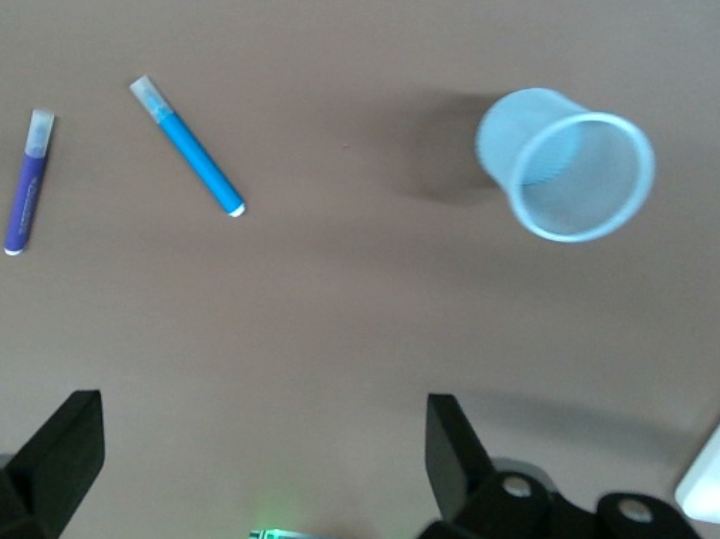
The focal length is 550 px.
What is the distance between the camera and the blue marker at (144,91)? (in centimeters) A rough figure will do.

42 cm

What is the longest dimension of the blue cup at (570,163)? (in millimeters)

125 mm

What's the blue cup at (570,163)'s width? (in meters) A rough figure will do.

0.09 m

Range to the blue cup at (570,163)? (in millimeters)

440 mm

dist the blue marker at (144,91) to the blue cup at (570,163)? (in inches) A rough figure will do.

13 in

